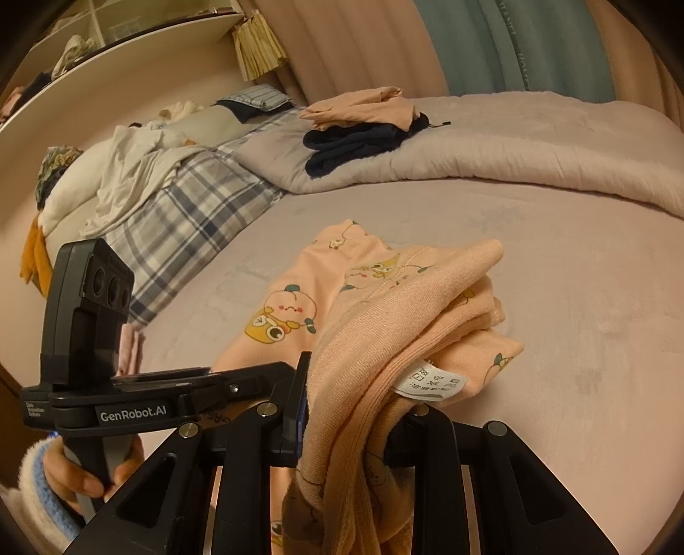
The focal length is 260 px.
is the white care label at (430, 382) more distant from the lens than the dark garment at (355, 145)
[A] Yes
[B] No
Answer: B
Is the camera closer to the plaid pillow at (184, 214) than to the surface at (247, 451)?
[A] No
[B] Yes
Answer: A
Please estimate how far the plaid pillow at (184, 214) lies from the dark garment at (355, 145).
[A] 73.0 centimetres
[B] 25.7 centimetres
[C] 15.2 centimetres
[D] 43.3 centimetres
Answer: D
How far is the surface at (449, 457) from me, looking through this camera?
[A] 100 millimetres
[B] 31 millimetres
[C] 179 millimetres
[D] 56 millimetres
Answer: D
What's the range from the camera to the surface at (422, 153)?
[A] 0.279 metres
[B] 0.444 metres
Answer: B
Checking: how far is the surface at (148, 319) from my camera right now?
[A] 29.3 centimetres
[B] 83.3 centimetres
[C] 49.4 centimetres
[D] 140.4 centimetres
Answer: C
